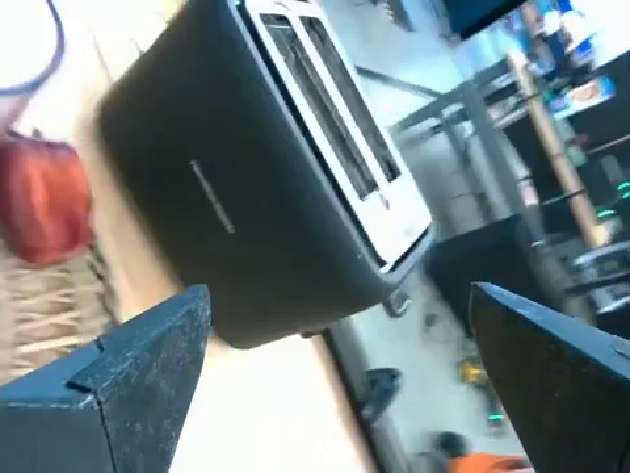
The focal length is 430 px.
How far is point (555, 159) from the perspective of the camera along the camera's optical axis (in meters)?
2.413

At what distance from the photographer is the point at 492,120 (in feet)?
8.920

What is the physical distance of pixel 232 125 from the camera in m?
0.270

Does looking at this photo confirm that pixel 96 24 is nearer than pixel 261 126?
No

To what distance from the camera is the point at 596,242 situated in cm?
239.1

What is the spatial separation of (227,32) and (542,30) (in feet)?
11.040

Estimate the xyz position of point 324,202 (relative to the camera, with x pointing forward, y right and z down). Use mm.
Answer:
(263, 6, -21)

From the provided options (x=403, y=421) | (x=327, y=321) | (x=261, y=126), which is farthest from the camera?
(x=403, y=421)

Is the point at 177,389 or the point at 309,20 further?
the point at 309,20

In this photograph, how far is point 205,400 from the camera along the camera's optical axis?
1.141 feet

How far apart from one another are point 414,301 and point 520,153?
120.2 centimetres

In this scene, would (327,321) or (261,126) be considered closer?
(261,126)

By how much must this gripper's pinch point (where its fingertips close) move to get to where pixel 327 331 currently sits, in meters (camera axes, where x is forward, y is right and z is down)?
(0.355, 0.004, 0.085)

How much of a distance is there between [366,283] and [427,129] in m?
3.097

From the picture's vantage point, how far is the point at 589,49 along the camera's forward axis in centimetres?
276.4

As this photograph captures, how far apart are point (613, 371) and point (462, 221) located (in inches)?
122.13

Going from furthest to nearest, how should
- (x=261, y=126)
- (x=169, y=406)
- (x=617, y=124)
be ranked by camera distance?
(x=617, y=124) > (x=261, y=126) > (x=169, y=406)

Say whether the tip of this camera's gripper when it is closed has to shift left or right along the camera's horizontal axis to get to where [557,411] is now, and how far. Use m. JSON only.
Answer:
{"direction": "right", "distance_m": 0.034}

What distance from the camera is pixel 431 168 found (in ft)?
9.713

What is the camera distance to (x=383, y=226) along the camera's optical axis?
288mm

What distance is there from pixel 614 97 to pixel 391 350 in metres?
2.259

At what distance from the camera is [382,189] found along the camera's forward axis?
30.6 centimetres

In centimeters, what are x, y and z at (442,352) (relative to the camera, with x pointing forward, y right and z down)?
(230.7, 68.8, 62.5)

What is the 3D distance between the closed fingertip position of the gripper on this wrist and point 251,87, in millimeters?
189

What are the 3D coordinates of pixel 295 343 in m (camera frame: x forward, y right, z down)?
(0.444, -0.020, 0.111)

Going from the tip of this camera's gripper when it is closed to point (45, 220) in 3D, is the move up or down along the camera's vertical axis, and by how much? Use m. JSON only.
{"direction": "up", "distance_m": 0.027}

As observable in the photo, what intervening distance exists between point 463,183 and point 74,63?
2.977 meters
